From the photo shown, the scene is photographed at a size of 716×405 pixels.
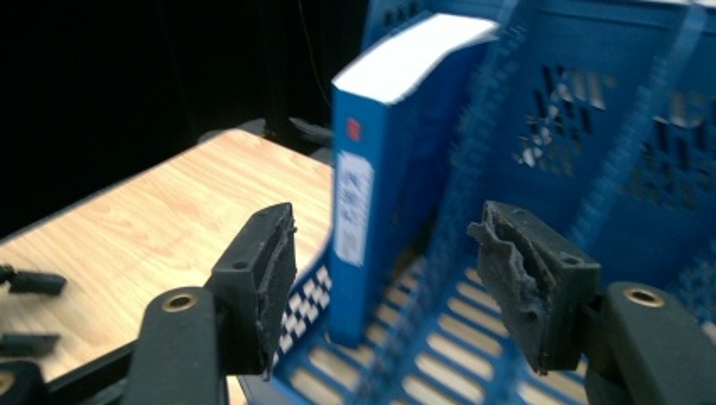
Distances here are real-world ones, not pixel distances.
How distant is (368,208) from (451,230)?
0.120 m

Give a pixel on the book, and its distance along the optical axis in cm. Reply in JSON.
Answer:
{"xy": [372, 203], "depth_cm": 21.3}

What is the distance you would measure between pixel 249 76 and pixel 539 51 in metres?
1.549

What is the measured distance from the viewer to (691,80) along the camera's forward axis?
0.762 ft

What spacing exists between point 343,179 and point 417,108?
59mm

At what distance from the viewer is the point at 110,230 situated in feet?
1.465

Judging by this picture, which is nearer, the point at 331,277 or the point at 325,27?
the point at 331,277

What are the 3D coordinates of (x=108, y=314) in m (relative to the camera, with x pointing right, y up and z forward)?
(-0.244, -0.111, 0.358)

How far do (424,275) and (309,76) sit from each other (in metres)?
1.428

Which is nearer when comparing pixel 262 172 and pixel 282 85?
pixel 262 172

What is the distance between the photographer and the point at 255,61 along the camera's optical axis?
1495 millimetres

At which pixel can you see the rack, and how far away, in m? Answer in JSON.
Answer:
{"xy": [591, 144], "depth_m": 0.283}

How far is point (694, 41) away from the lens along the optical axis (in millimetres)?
222

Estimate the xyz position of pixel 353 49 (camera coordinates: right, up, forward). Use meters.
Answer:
(-0.014, 0.580, 1.393)

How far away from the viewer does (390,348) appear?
268 millimetres

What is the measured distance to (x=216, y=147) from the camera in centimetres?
59.5

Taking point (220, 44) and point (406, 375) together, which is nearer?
point (406, 375)

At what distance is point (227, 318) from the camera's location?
69 millimetres

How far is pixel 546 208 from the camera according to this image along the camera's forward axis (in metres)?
0.331
